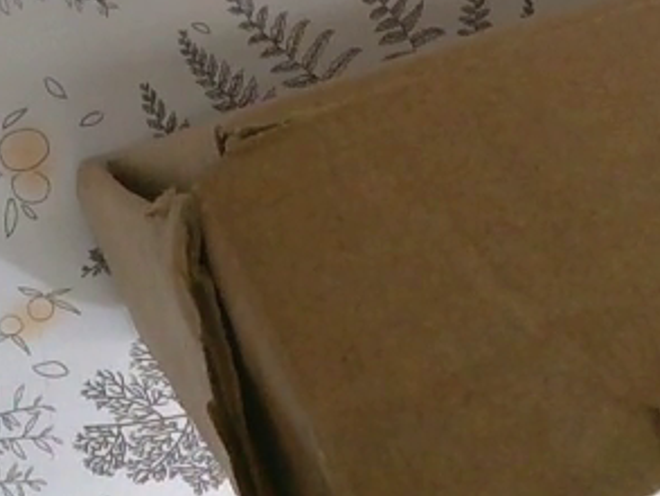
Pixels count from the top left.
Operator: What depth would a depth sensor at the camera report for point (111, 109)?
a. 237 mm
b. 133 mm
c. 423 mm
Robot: a.
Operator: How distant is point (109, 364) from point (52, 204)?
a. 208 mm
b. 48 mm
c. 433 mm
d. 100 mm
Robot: b.
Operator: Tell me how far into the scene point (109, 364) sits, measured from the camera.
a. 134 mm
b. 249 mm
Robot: b.
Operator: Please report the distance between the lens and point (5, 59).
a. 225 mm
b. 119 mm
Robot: a.
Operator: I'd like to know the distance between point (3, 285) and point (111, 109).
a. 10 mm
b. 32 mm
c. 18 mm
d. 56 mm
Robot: d.
